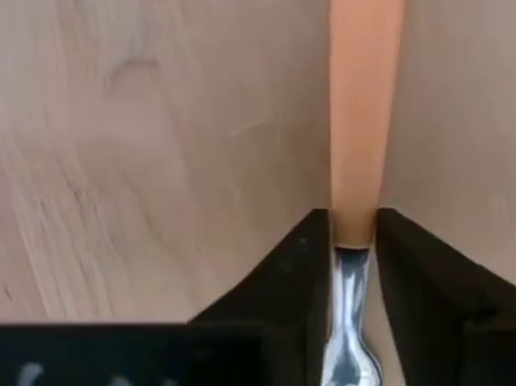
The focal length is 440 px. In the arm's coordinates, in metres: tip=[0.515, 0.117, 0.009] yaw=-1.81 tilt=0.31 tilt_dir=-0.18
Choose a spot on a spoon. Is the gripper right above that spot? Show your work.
Spoon: at (369, 67)
Where the gripper would land: (362, 230)
Gap right in the picture ≈ 0.000 m
Gap up in the picture ≈ 0.038 m
Picture right, in the arm's axes = (cos(yaw), sin(yaw)) = (cos(-1.81), sin(-1.81)) = (-0.237, -0.972)
Picture up, in the arm's axes = (-sin(yaw), cos(yaw)) = (0.972, -0.237)
Move = gap right × picture right + gap up × picture up = 0.000 × (-0.237, -0.972) + 0.038 × (0.972, -0.237) = (0.037, -0.009) m
New position = tip + move = (0.515, 0.117) + (0.037, -0.009) = (0.552, 0.108) m
Length of the move = √(0.037² + (-0.009)²) = 0.038 m
Lined up (within 0.02 m)? 0.038 ≥ 0.02, so no
